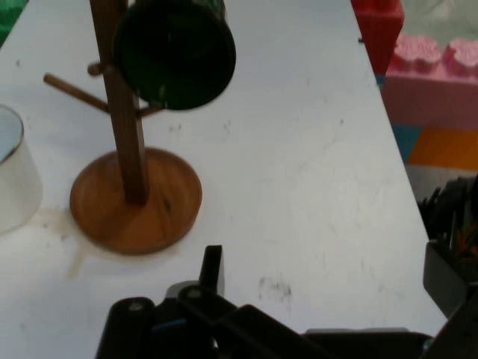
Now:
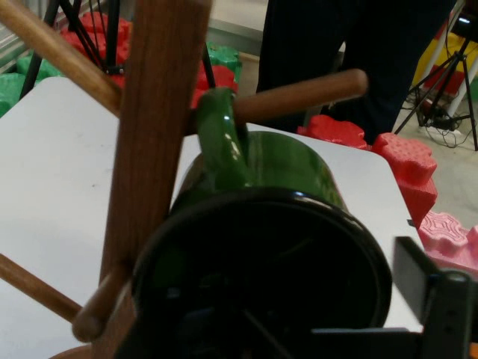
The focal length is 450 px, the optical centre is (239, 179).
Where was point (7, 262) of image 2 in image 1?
[53, 77]
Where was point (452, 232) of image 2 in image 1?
[428, 52]
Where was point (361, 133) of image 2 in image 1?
out of view
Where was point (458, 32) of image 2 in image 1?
out of view
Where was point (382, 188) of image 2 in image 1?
[339, 17]
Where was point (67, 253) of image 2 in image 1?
hidden
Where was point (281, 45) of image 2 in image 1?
out of view
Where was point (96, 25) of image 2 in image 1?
out of view
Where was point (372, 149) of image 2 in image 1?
out of view
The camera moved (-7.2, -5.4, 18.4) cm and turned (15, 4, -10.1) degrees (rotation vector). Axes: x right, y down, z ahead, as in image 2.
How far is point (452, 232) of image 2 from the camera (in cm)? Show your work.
Same point in image 1: (428, 52)
Lens distortion: small
Without the rotation = (428, 52) rotated by (-15, -4, 10.1) degrees = (395, 204)
Disparity in x = 395 − 452 = -57 px
Pixels from centre = 395 − 239 = 156 px
Depth = (focal length × move right − pixels from centre × move ahead) / disparity = (450 × (-7.2) − 156 × 18.4) / (-57) = (-3240 − 2870.4) / (-57) = -6110.4 / (-57) = 107.2 cm
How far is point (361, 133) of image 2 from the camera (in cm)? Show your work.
Same point in image 1: out of view, so can't triangulate
Estimated depth ≈ 98.1 cm
